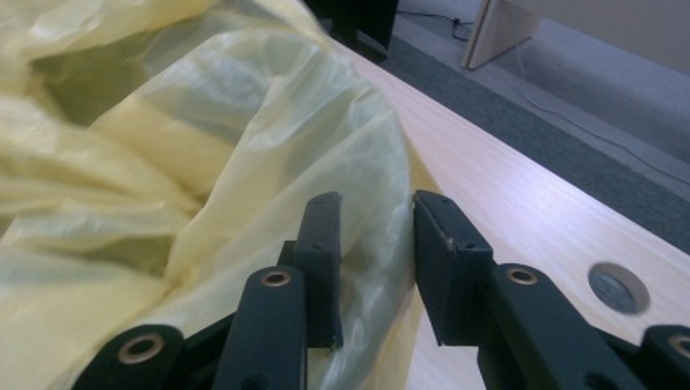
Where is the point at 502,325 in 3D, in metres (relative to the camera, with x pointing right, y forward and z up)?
(0.028, 0.061, -0.023)

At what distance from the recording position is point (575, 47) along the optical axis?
1794 mm

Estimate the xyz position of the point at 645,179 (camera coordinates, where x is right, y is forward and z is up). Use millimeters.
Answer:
(1080, 1254, 61)

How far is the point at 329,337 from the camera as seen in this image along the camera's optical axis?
0.253 feet

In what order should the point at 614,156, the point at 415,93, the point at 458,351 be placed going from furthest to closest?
the point at 614,156, the point at 415,93, the point at 458,351

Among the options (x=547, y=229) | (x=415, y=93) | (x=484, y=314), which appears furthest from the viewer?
(x=415, y=93)

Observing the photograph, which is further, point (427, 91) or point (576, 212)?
point (427, 91)

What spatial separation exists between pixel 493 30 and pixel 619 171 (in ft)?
2.529

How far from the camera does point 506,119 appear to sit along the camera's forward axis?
1.425 m

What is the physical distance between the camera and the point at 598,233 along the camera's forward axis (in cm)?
34.5

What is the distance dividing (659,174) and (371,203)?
64.37 inches

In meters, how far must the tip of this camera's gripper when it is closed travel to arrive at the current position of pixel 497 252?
0.256

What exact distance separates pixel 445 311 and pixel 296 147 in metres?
0.091

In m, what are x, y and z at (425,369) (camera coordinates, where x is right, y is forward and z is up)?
(0.061, 0.262, -0.129)

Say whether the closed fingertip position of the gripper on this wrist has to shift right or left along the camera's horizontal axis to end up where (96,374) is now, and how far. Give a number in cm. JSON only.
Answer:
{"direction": "left", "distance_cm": 4.4}

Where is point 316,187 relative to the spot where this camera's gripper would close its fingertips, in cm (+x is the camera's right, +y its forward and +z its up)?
(-1.8, 0.7, 1.1)

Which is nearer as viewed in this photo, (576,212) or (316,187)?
(316,187)

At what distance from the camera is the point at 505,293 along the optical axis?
0.063 metres

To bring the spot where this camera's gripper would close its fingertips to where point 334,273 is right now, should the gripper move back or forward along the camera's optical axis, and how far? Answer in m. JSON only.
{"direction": "back", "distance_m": 0.038}

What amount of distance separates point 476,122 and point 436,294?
1.451 meters

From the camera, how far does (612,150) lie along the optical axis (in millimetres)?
1342

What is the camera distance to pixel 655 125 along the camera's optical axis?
1.442m

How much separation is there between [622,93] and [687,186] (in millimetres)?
539

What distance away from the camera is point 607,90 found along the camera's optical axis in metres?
1.583

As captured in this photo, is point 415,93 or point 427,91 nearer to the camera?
point 415,93

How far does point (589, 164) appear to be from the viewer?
1288 mm
